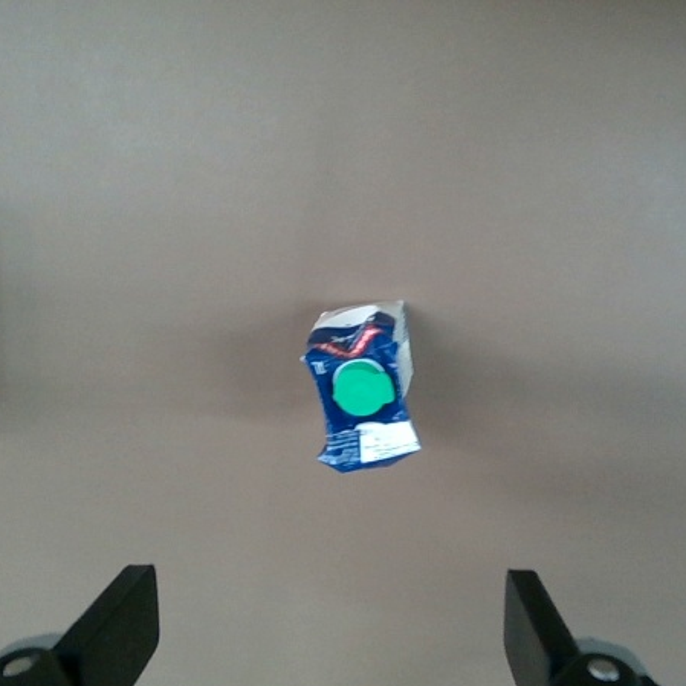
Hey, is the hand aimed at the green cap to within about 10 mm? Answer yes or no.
no
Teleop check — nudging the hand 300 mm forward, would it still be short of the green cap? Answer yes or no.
no
